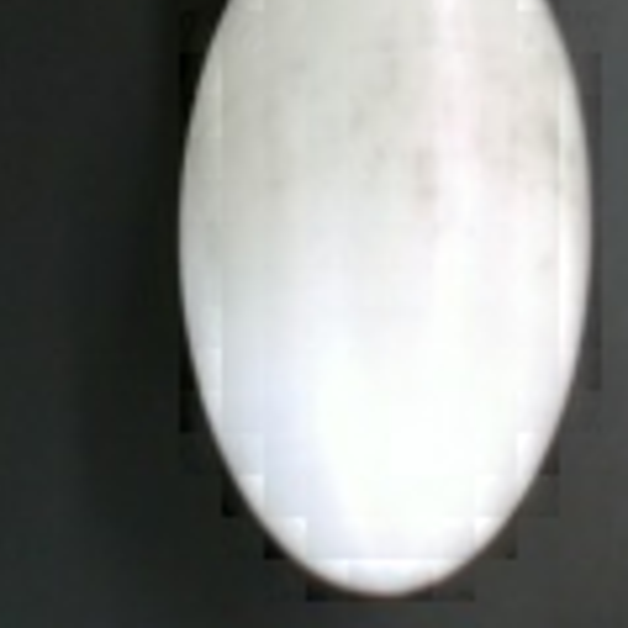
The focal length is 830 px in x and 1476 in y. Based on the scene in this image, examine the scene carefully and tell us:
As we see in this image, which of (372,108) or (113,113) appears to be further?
(113,113)

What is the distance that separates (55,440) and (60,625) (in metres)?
0.019

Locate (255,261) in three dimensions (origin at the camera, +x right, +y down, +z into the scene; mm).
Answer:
(-8, -4, 108)

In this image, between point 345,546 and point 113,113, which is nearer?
point 345,546

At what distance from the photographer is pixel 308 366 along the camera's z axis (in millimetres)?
107

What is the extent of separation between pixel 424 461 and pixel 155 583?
64 mm

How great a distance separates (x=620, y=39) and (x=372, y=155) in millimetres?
87

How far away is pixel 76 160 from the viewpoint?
0.513ft

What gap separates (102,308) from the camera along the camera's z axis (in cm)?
15.5

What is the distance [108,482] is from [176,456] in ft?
0.043

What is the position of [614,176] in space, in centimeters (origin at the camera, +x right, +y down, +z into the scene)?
(5.7, -1.5, 16.7)

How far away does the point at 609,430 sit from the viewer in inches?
6.44

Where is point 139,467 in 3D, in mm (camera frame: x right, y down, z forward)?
(-32, 16, 154)

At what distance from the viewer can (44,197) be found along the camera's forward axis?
155mm

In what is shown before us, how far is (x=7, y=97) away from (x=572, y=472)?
11.4 cm

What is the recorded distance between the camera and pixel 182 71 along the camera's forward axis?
0.159m

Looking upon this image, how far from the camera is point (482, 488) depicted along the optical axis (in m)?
0.113

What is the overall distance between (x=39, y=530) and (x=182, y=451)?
27 millimetres

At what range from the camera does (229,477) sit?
6.14 inches

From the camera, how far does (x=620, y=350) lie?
16.5 centimetres

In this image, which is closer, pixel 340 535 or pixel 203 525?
pixel 340 535
